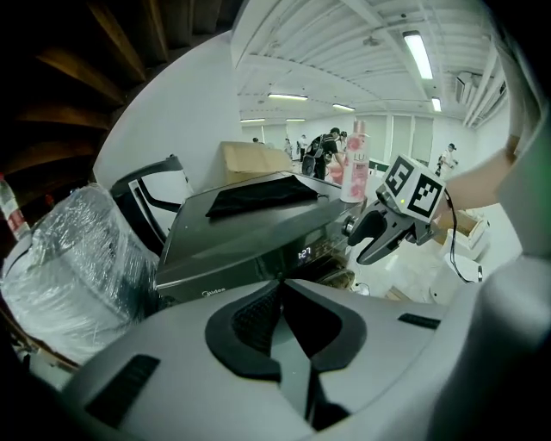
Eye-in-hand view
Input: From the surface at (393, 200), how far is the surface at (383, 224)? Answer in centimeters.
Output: They're about 5.2 centimeters apart.
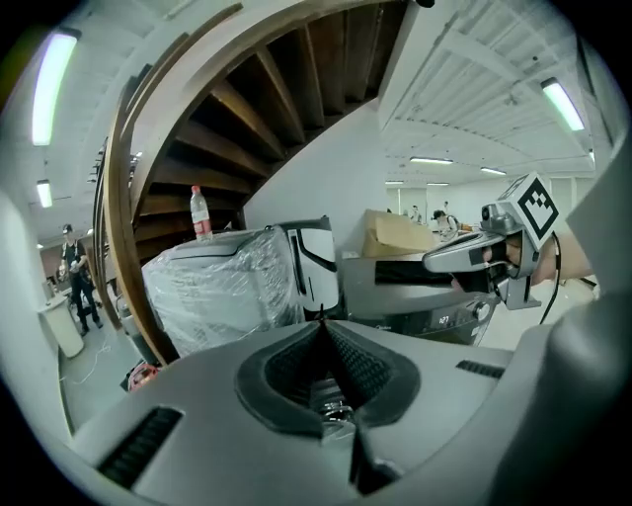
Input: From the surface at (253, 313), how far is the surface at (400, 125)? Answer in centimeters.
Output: They're about 299.7 centimeters apart.
